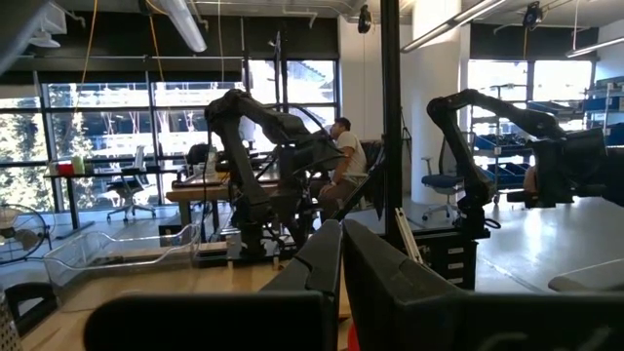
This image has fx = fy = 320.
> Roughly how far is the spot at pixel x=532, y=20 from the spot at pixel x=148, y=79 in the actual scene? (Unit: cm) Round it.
499 centimeters
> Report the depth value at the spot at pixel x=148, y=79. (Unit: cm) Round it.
385 centimeters
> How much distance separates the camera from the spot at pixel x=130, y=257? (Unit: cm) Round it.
77 centimeters
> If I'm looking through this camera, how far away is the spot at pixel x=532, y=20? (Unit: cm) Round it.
410 centimeters
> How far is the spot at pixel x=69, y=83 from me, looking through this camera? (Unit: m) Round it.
3.74 meters
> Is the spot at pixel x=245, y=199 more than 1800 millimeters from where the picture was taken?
No
